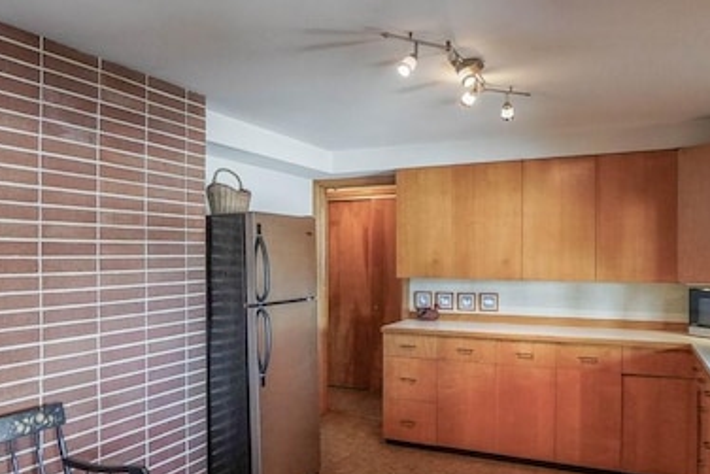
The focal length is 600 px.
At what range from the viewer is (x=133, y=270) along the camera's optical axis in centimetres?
279

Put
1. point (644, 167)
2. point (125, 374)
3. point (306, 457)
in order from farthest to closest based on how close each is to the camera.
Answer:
point (644, 167)
point (306, 457)
point (125, 374)

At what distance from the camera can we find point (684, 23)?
2.40m

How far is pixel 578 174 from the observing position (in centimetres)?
440

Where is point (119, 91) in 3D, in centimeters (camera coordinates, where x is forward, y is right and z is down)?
(275, -112, -69)

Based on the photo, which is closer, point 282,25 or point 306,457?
point 282,25

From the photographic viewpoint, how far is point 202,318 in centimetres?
327

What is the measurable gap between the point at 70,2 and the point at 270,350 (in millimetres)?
1969

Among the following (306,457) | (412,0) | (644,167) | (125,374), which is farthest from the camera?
(644,167)

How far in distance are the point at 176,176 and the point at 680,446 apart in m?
3.37

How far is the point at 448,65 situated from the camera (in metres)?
2.81

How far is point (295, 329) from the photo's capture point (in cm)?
352

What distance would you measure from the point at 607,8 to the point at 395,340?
2812 millimetres

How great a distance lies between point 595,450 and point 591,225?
1.49 metres

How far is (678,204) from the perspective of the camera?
157 inches

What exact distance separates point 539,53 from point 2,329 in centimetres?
246

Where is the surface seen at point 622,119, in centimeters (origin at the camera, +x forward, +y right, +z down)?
(408, 169, -75)

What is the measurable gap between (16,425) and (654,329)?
3990 mm

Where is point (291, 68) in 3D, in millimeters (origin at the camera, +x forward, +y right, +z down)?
(2790, -304, -779)

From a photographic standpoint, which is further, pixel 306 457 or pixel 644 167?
pixel 644 167

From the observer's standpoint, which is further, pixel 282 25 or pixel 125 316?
pixel 125 316

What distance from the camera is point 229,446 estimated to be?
3208 millimetres

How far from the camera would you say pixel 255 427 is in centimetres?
315
